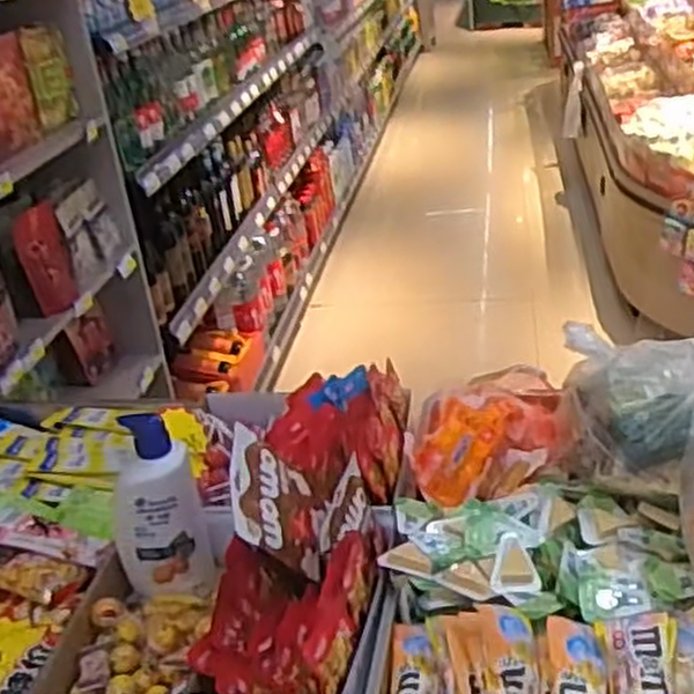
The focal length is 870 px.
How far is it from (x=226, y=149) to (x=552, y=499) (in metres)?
2.000

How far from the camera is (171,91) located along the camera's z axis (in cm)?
228.9

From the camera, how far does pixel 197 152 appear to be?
2.409 metres

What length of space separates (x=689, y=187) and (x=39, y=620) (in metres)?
2.276

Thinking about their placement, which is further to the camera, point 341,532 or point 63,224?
point 63,224

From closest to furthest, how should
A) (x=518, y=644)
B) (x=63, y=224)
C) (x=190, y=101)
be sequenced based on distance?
(x=518, y=644) < (x=63, y=224) < (x=190, y=101)

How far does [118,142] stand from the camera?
1950 millimetres

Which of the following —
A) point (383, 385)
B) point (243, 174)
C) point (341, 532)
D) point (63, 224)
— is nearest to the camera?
point (341, 532)

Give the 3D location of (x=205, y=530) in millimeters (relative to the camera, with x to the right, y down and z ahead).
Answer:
(-154, 201, 974)

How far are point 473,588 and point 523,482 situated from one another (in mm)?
178

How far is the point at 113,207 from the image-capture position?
77.58 inches

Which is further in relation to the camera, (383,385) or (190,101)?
(190,101)

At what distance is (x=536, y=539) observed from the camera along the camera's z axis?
0.890 metres

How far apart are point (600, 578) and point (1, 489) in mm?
728

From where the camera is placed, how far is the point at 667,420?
88.0 cm

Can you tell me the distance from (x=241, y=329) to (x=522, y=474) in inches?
71.10

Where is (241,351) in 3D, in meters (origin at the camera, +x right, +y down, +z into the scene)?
(-0.318, 0.012, 2.676)

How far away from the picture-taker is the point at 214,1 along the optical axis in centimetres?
254.9

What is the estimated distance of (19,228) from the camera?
1620 millimetres

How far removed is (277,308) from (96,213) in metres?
1.131

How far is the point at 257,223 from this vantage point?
2.877 m

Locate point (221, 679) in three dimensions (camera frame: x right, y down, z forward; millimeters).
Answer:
(-111, 296, 792)
